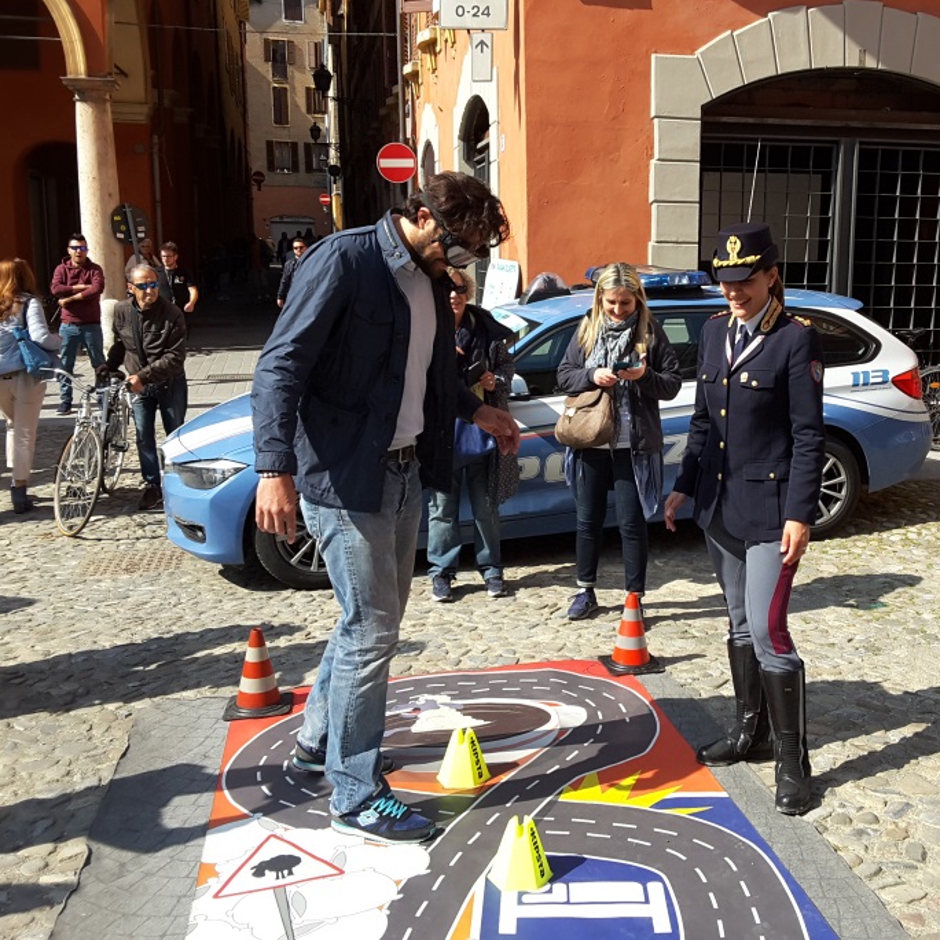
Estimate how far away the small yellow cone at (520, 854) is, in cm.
321.5
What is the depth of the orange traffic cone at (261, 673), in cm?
449.6
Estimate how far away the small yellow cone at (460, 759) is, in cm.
388.1
